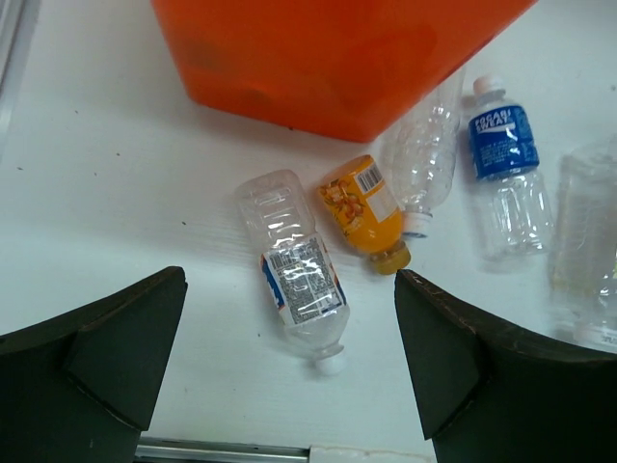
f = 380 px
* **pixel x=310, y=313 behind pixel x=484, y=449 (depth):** 10.1in
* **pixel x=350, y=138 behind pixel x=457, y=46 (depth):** 7.1in
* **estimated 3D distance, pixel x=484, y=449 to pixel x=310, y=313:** 10.2in
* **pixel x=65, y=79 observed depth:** 15.2in
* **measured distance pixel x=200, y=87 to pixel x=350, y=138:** 6.6in
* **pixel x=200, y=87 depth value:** 13.9in
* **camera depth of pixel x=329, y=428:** 15.3in
